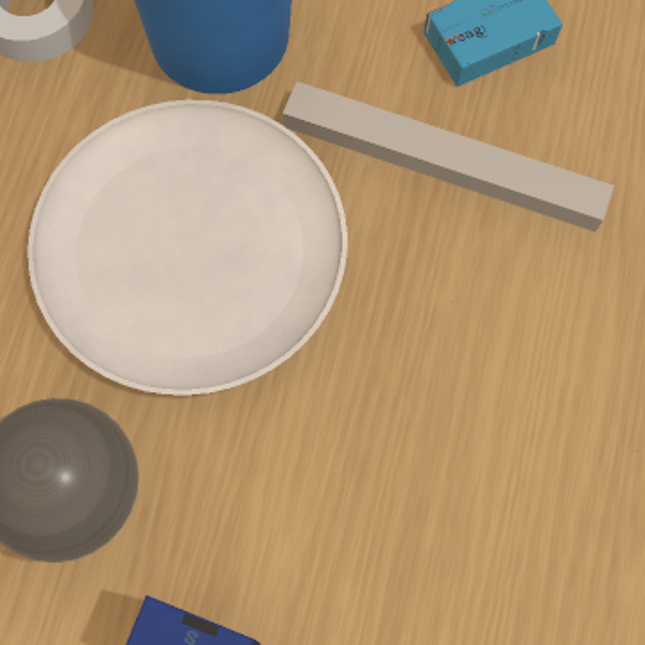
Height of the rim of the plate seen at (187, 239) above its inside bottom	10 mm
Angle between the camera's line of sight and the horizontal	71°
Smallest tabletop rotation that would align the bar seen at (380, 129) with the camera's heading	72°
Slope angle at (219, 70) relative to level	87°
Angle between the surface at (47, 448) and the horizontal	12°
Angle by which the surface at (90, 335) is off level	22°
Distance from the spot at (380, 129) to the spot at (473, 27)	71 mm
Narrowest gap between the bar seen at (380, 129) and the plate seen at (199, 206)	5 mm
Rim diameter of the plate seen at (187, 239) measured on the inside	144 mm
